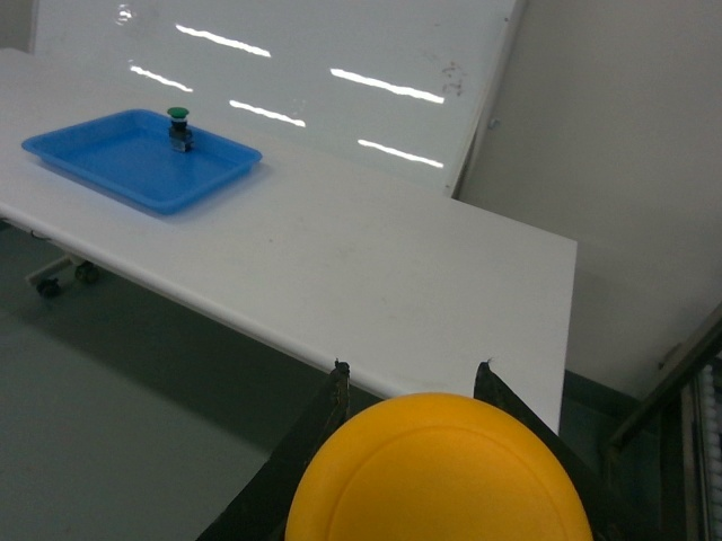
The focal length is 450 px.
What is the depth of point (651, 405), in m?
1.136
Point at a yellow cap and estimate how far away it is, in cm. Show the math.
Position in the image: (434, 467)
Endpoints: (308, 467), (562, 467)
Size in the image = 562 − 308 = 254 px
Actual size ≈ 3.8 cm
Distance = focal length × actual size ÷ size in the image = 450 × 3.8 ÷ 254 = 6.7 cm
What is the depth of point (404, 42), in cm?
86.7
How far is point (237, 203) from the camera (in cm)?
74.8
